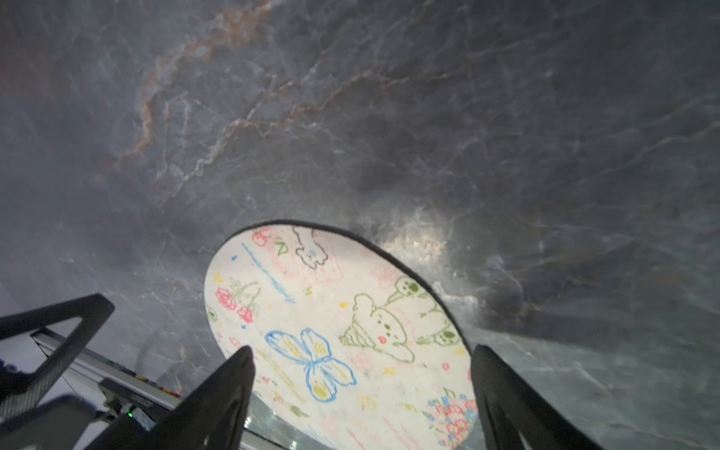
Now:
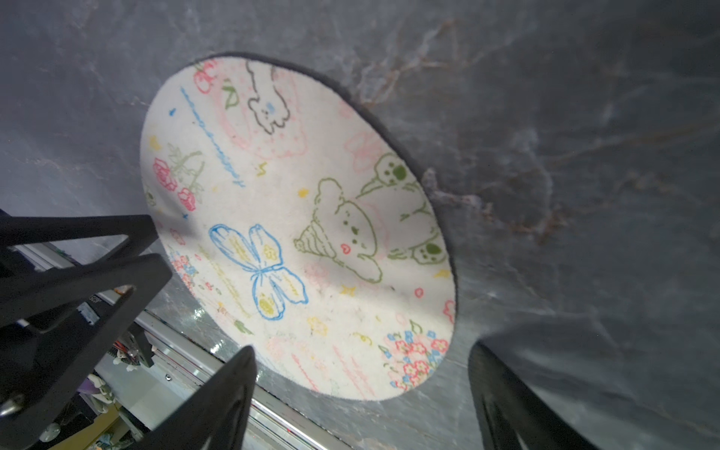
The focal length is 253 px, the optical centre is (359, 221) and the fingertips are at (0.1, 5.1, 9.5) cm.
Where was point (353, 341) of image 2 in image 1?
[400, 411]
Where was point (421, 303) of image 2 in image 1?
[449, 374]
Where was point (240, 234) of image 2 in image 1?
[293, 337]
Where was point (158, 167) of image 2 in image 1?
[220, 294]
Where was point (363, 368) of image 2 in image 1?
[413, 433]
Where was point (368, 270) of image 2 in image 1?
[402, 353]
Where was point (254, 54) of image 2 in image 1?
[297, 220]
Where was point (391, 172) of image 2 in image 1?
[407, 287]
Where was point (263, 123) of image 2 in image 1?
[307, 263]
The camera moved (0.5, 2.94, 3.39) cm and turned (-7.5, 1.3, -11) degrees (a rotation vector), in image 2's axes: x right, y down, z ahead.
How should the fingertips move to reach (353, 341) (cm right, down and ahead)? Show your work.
In image 1: (400, 411)
Lens distortion: small, but non-square pixels can throw off triangulation
Estimated depth ≈ 12.1 cm
Right of the camera ≈ -0.3 cm
Down from the camera ≈ 5.4 cm
Offset = (right, down, depth) − fingertips = (-0.3, 5.4, 12.1) − (0.1, 5.1, 9.5) = (-0.4, 0.3, 2.6) cm
Would the fingertips close on that exact spot? no
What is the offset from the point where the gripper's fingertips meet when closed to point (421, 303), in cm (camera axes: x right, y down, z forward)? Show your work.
In image 1: (449, 374)
Lens distortion: small, but non-square pixels can throw off triangulation
Estimated depth ≈ 9.4 cm
Right of the camera = (x − centre x) × depth ÷ focal length = (421 − 359) × 9.4 ÷ 253 = 2.3 cm
Down from the camera = (y − centre y) × depth ÷ focal length = (303 − 221) × 9.4 ÷ 253 = 3.0 cm
Offset = (right, down, depth) − fingertips = (2.3, 3.0, 9.4) − (0.1, 5.1, 9.5) = (2.2, -2.1, -0.1) cm
Would the fingertips close on that exact spot? no
